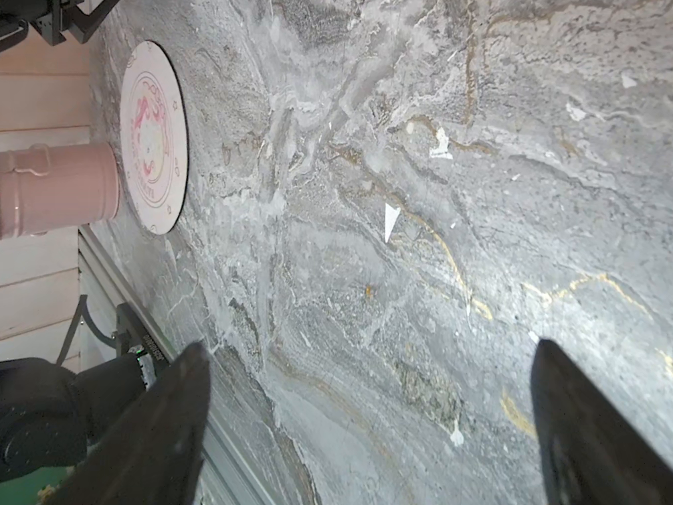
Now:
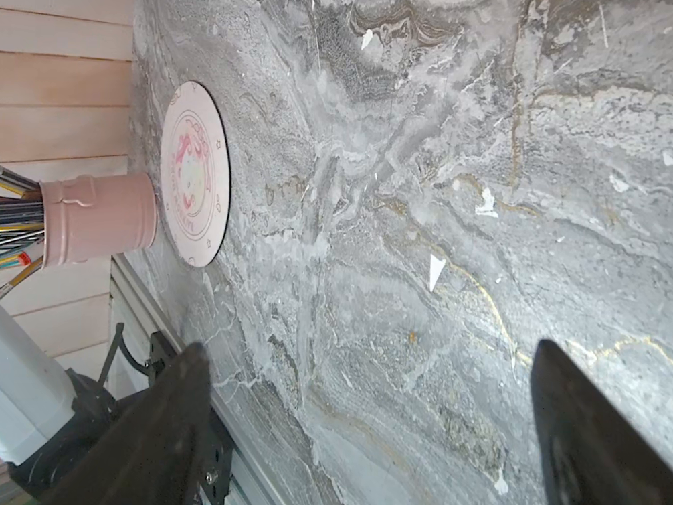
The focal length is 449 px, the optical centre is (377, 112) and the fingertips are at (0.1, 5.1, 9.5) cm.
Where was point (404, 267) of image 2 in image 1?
[359, 219]
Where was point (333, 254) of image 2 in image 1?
[290, 211]
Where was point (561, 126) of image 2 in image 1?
[516, 55]
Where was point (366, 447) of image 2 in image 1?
[326, 406]
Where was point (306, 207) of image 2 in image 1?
[262, 164]
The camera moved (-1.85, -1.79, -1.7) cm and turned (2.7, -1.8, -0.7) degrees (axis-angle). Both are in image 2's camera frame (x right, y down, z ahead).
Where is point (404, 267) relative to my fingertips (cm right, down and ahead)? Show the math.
Same point in image 1: (359, 219)
Lens distortion: small
Corrected for the turn = (359, 219) rotated by (-2.7, 1.8, 0.7) degrees = (372, 241)
Parallax in x = 372 - 404 = -32 px
Pixels from centre = 372 - 377 = -5 px
Depth = (focal length * move right - pixels from centre * move ahead) / parallax = (449 * (-1.85) - (-5) * (-1.7)) / (-32) = (-830.65 - 8.5) / (-32) = -839.15 / (-32) = 26.2 cm
Right of the camera ≈ 1.6 cm
Down from the camera ≈ 8.5 cm
Offset = (right, down, depth) - fingertips = (1.6, 8.5, 26.2) - (0.1, 5.1, 9.5) = (1.5, 3.4, 16.7) cm
Would the fingertips close on that exact spot? no
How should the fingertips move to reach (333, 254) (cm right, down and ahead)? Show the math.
Same point in image 1: (290, 211)
Lens distortion: small
Corrected for the turn = (290, 211) rotated by (-2.7, 1.8, 0.7) degrees = (302, 232)
Parallax in x = 302 - 333 = -31 px
Pixels from centre = 302 - 377 = -75 px
Depth = (focal length * move right - pixels from centre * move ahead) / parallax = (449 * (-1.85) - (-75) * (-1.7)) / (-31) = (-830.65 - 127.5) / (-31) = -958.15 / (-31) = 30.9 cm
Right of the camera ≈ -3.0 cm
Down from the camera ≈ 9.2 cm
Offset = (right, down, depth) - fingertips = (-3.0, 9.2, 30.9) - (0.1, 5.1, 9.5) = (-3.1, 4.1, 21.4) cm
Would the fingertips close on that exact spot? no
